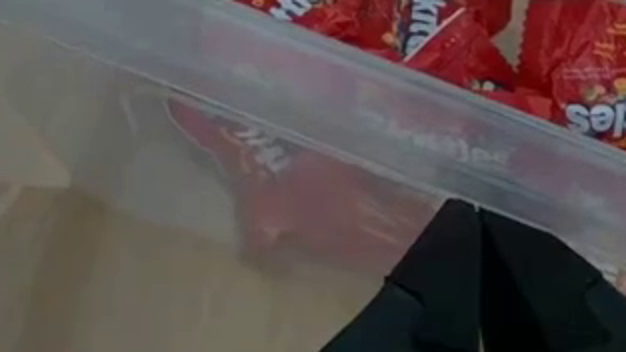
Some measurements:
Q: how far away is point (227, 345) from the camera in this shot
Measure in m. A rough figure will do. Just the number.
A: 0.21
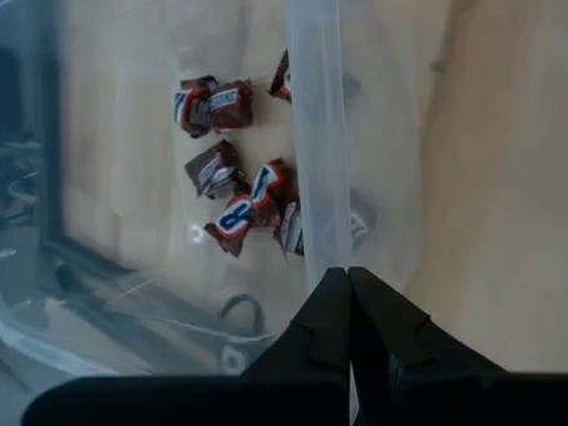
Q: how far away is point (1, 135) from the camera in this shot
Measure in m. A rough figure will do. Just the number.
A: 0.41
